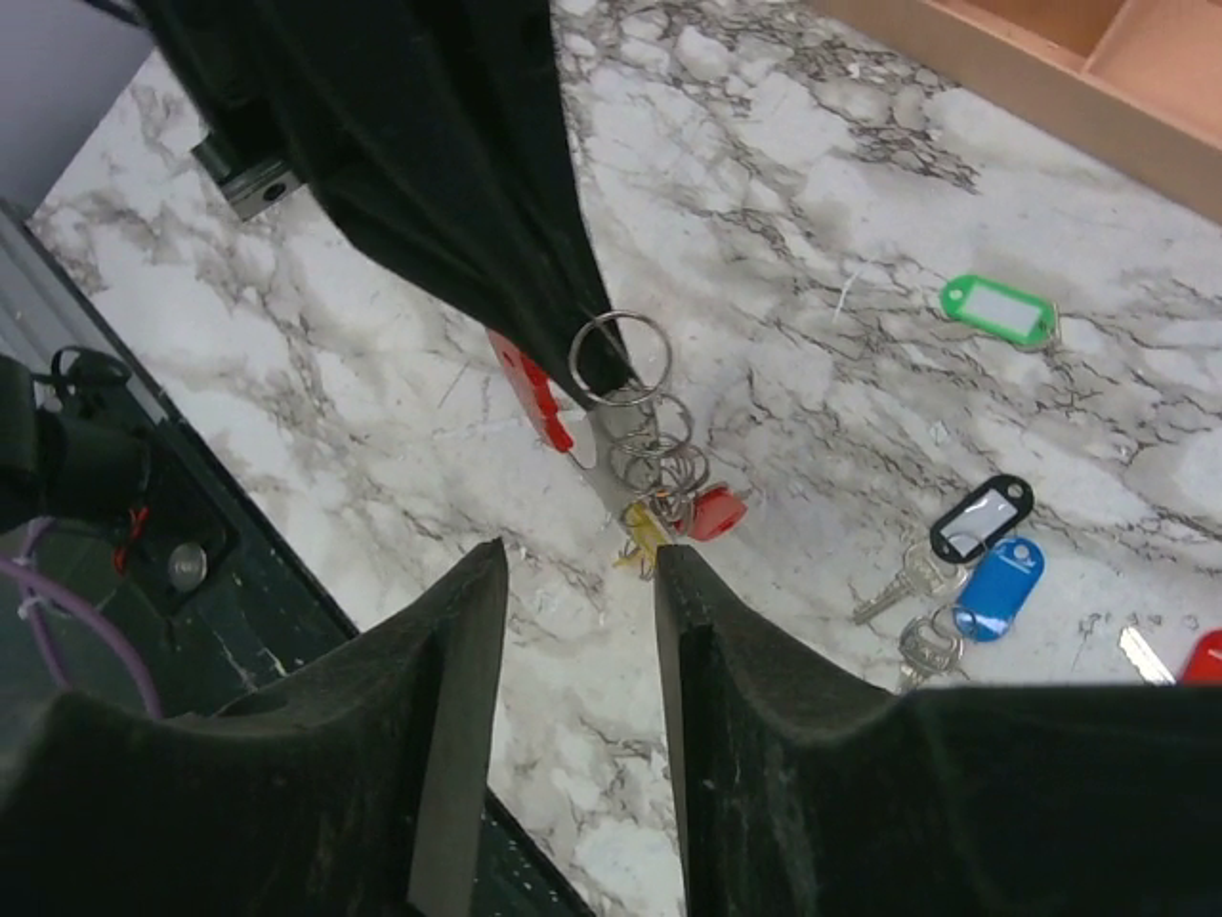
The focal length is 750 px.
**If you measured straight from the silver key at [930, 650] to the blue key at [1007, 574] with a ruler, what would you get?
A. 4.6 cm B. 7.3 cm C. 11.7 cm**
A. 4.6 cm

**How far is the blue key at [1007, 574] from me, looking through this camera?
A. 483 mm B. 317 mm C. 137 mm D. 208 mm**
B. 317 mm

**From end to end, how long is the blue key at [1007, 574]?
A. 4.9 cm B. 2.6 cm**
A. 4.9 cm

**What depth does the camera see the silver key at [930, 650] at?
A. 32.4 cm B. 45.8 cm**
A. 32.4 cm

